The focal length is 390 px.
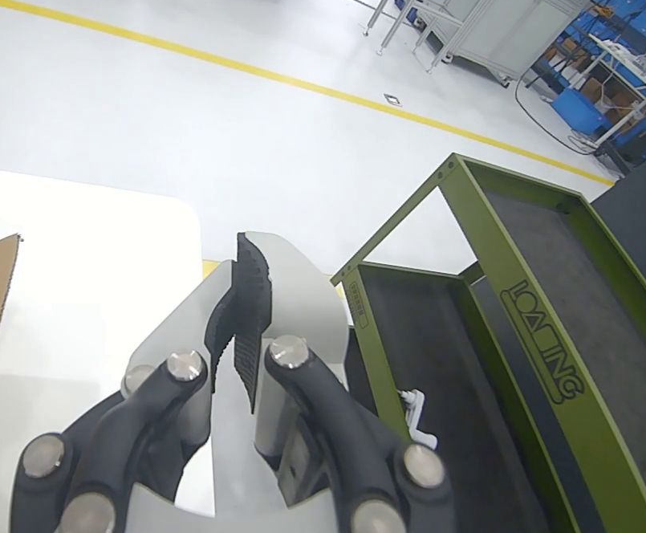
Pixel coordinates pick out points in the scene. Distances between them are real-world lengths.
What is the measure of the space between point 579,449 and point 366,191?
1.59m

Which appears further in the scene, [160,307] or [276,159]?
[276,159]

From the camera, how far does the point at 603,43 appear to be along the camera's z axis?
13.383 ft

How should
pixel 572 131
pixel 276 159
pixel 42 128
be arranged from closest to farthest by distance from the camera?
1. pixel 42 128
2. pixel 276 159
3. pixel 572 131

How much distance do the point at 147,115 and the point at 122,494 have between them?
181.5cm

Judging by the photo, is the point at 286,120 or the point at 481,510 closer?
the point at 481,510

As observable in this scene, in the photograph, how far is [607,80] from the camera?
4240 millimetres

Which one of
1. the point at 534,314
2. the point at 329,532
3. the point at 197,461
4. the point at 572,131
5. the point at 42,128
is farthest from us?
the point at 572,131

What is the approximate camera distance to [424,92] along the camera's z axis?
304.4 cm

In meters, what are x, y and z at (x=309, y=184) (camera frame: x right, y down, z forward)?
(-0.075, -0.382, 1.795)

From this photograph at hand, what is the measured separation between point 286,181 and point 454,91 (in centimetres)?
227.9

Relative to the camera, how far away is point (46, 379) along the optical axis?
0.35 metres

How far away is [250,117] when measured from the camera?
1902 mm

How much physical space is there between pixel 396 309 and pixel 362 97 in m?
2.00

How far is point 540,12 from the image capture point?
139.45 inches

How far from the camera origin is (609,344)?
0.68m

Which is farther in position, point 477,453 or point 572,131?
point 572,131

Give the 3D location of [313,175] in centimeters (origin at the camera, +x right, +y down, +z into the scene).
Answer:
(-5.8, -43.6, 185.3)

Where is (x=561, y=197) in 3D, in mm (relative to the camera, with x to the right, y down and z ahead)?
(490, -144, 884)

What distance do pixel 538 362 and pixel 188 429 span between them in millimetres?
569

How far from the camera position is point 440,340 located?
0.96 metres

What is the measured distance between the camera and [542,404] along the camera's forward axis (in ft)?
3.04

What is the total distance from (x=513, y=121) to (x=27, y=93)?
3630mm
